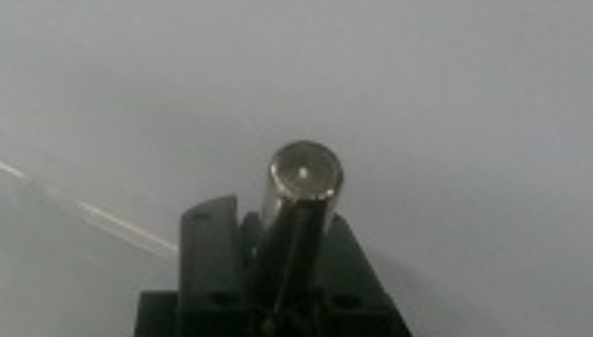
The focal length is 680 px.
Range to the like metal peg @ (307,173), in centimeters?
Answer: 7.6
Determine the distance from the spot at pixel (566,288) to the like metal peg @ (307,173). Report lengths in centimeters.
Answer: 7.4
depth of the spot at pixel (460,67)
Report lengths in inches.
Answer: 6.1
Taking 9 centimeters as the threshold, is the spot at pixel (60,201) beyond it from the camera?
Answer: yes
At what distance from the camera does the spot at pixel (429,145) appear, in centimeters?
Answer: 14.4
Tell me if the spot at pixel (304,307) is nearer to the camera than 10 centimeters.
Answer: yes
